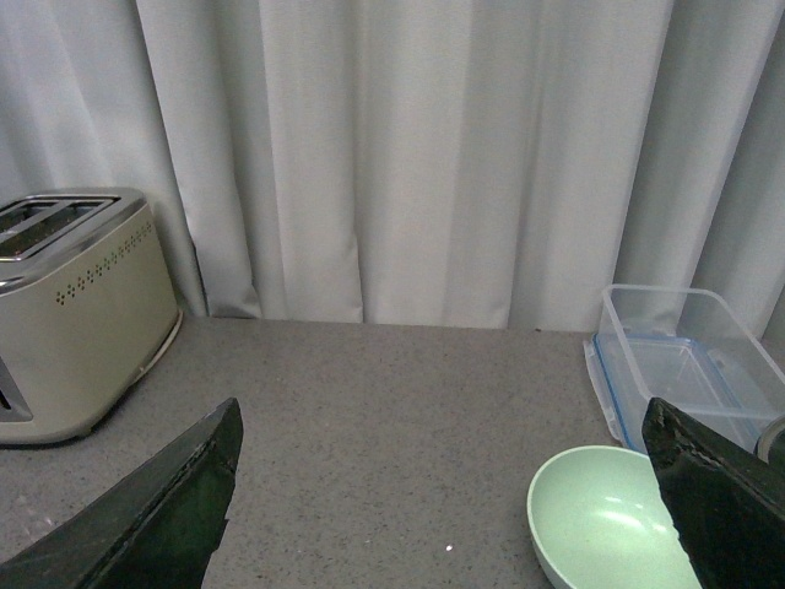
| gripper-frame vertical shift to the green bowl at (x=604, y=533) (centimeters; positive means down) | 28.1 |
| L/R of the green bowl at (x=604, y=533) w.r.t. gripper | right |
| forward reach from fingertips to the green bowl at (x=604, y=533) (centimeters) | 16.4 |
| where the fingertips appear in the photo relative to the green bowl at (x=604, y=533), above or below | above |
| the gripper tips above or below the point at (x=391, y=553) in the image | above |
